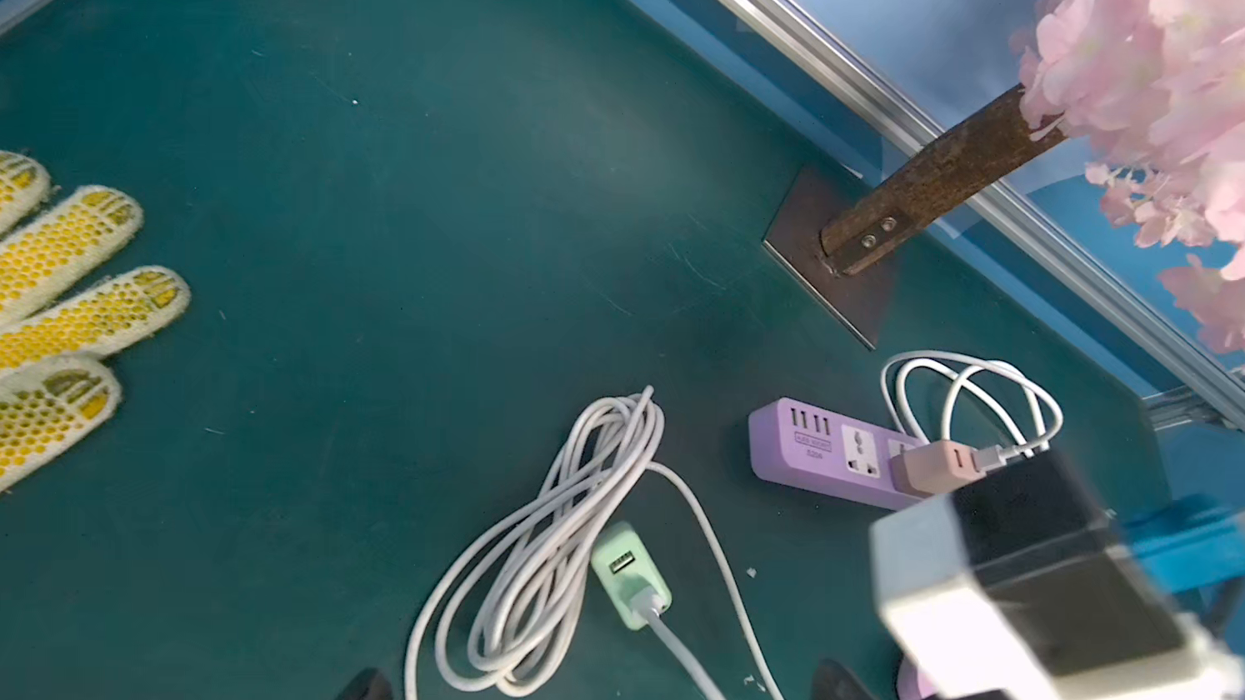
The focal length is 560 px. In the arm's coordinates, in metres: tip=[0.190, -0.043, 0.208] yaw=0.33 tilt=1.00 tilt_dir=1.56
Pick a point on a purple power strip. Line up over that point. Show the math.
Purple power strip: pixel (820, 450)
Where the gripper would land: (402, 658)
Gap right in the picture ≈ 0.253 m
Gap up in the picture ≈ 0.115 m
Picture right, in the arm's axes = (cos(yaw), sin(yaw)) = (cos(0.33), sin(0.33)) = (0.946, 0.324)
Picture up, in the arm's axes = (-sin(yaw), cos(yaw)) = (-0.324, 0.946)
Move = gap right · picture right + gap up · picture up = 0.253 · (0.946, 0.324) + 0.115 · (-0.324, 0.946) = (0.202, 0.191) m
New position = tip + move = (0.190, -0.043) + (0.202, 0.191) = (0.392, 0.148) m
Length of the move = √(0.202² + 0.191²) = 0.278 m
Lined up before the move (within 0.02 m)? 0.278 ≥ 0.02, so no
